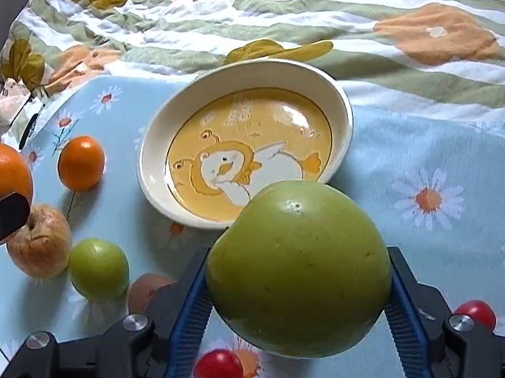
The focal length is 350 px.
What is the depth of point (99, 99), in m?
0.440
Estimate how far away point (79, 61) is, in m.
0.897
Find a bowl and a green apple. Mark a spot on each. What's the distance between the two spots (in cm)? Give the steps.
Bowl: at (252, 124), depth ≈ 34.4 cm
Green apple: at (299, 275), depth ≈ 8.3 cm
Gap in the image plane ≈ 8.2 cm
Depth gap = 34.4 − 8.3 = 26.1 cm
Total distance = √(gap in the image plane² + depth gap²) = √(8.2² + 26.1²) = 27.4 cm
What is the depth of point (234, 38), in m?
0.820
